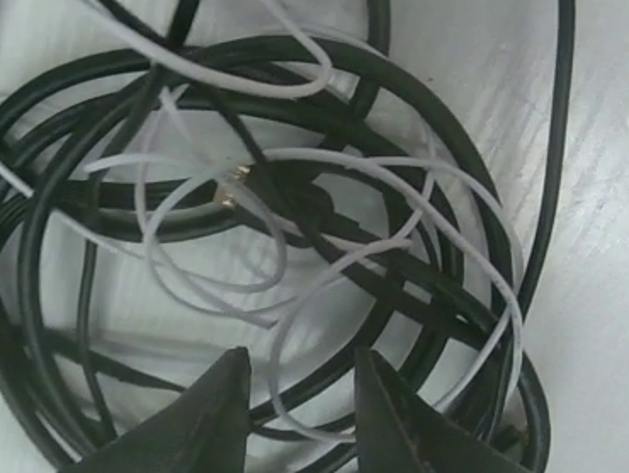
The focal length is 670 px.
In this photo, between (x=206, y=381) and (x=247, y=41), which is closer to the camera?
(x=206, y=381)

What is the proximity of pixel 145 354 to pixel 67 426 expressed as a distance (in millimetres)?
30

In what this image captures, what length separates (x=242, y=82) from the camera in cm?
14.9

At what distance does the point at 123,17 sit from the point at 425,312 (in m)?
0.103

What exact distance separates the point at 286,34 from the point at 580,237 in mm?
88

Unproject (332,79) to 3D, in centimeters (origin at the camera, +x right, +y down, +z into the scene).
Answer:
(0.4, -3.7, 16.3)

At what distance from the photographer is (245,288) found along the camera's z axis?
179 mm

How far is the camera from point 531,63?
160mm

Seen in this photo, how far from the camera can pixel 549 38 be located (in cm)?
15.8

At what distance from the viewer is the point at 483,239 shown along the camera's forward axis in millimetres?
168

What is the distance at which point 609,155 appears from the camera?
0.533 ft

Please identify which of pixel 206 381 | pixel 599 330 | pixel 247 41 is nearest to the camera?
pixel 206 381

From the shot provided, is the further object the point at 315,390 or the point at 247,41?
the point at 315,390

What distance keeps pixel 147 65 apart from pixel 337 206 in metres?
0.057

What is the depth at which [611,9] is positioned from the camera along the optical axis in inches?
6.11

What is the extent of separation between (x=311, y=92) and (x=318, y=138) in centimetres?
1.4

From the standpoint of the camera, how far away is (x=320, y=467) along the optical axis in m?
0.185

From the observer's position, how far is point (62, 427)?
18.8 centimetres

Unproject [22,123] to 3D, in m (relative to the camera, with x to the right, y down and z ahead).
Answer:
(-0.077, -0.030, 0.176)

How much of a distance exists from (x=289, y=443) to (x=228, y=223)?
0.068 metres

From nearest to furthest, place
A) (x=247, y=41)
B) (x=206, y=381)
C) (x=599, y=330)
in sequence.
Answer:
1. (x=206, y=381)
2. (x=247, y=41)
3. (x=599, y=330)

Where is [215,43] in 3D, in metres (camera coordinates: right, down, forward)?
(-0.022, -0.043, 0.152)
